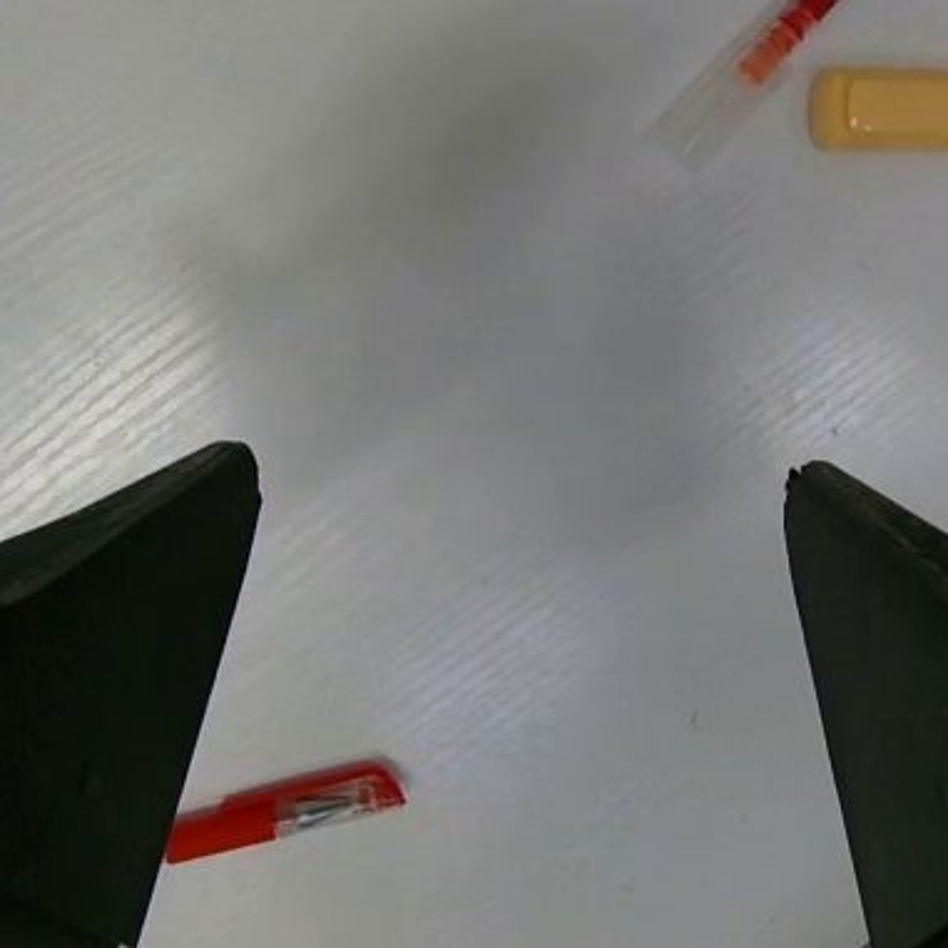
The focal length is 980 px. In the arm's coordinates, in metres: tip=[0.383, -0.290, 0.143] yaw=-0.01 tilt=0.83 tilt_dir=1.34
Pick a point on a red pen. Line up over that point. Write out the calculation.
Red pen: at (324, 797)
Where the gripper would land: (431, 388)
Gap right in the image ≈ -0.031 m
Gap up in the image ≈ -0.116 m
Image right, in the arm's axes = (cos(yaw), sin(yaw)) = (cos(-0.01), sin(-0.01)) = (1.000, -0.010)
Image up, in the arm's axes = (-sin(yaw), cos(yaw)) = (0.010, 1.000)
Move = gap right × image right + gap up × image up = -0.031 × (1.000, -0.010) + (-0.116) × (0.010, 1.000) = (-0.032, -0.116) m
Target = tip + move = (0.383, -0.290) + (-0.032, -0.116) = (0.351, -0.406) m
Length of the move = √((-0.032)² + (-0.116)²) = 0.120 m
Lined up already (within 0.02 m)? 0.120 ≥ 0.02, so no
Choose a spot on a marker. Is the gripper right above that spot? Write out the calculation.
Marker: at (722, 95)
Where the gripper would land: (431, 388)
Gap right in the image ≈ 0.083 m
Gap up in the image ≈ 0.084 m
Image right, in the arm's axes = (cos(yaw), sin(yaw)) = (cos(-0.01), sin(-0.01)) = (1.000, -0.010)
Image up, in the arm's axes = (-sin(yaw), cos(yaw)) = (0.010, 1.000)
Move = gap right × image right + gap up × image up = 0.083 × (1.000, -0.010) + 0.084 × (0.010, 1.000) = (0.084, 0.083) m
Target = tip + move = (0.383, -0.290) + (0.084, 0.083) = (0.467, -0.207) m
Length of the move = √(0.084² + 0.083²) = 0.118 m
Lined up (within 0.02 m)? 0.118 ≥ 0.02, so no
